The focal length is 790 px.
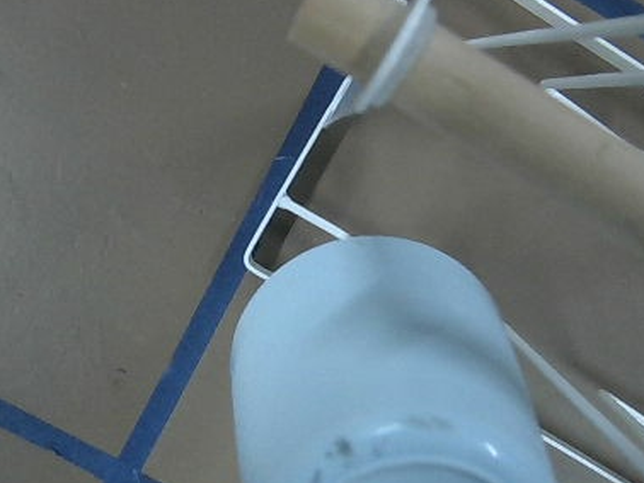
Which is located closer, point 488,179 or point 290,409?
point 290,409

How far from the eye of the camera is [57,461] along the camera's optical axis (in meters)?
0.30

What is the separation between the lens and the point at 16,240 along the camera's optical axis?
0.951 ft

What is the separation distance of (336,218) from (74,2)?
12.1cm

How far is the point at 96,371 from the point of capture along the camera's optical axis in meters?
0.29

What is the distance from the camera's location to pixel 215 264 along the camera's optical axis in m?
0.29

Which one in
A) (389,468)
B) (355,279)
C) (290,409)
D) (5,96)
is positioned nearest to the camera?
(389,468)

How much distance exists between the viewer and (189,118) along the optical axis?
28.7 cm

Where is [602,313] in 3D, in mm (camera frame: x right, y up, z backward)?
(105, -27, -299)

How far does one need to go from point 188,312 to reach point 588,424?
0.16 meters

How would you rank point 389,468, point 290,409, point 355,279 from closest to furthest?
point 389,468, point 290,409, point 355,279

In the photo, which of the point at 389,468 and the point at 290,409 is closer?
the point at 389,468

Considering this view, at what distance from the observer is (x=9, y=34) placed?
0.28 meters

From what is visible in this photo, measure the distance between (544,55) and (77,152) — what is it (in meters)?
0.17

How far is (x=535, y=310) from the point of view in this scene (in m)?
0.30

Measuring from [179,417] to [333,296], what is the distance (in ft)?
0.47

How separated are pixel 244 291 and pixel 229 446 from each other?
2.37 inches

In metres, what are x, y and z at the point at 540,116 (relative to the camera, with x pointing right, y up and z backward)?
(0.032, 0.018, -0.116)

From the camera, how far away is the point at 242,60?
0.28 metres

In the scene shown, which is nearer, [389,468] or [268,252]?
[389,468]

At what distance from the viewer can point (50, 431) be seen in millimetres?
297

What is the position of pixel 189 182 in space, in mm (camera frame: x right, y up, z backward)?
(-48, 21, -289)
